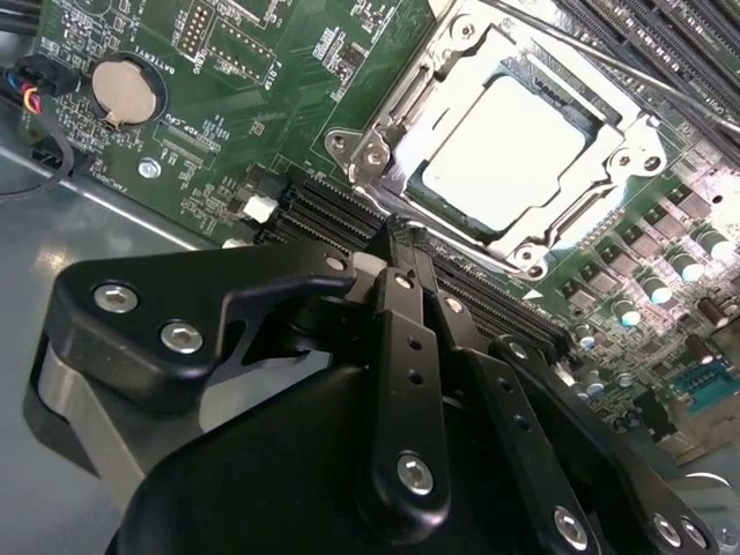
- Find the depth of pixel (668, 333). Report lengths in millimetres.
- 203 millimetres
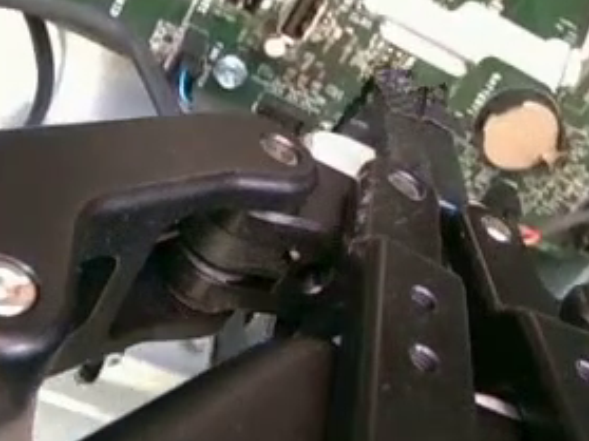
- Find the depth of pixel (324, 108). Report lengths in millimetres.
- 211 millimetres
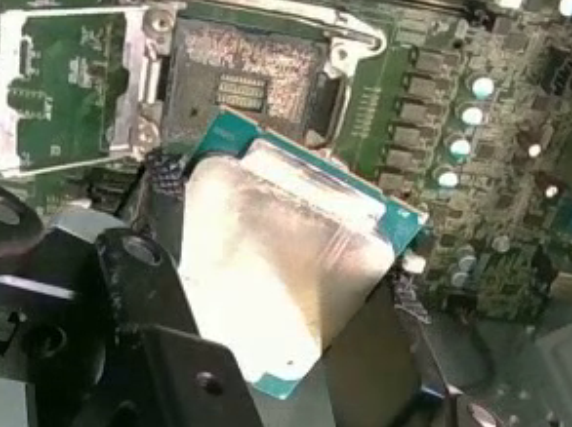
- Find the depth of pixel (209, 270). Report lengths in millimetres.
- 146 millimetres
